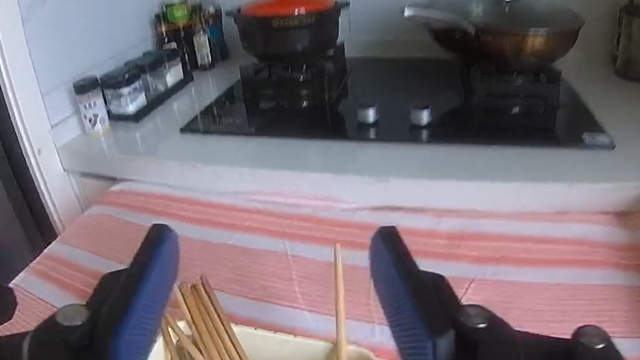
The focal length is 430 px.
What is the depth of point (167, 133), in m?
0.771
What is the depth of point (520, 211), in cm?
50.0
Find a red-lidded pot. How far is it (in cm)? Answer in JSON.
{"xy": [288, 26], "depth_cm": 77.6}
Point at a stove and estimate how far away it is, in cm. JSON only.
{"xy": [339, 98], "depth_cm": 81.6}
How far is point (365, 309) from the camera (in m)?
0.418
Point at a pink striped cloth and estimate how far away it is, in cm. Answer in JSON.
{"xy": [557, 273], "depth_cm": 39.4}
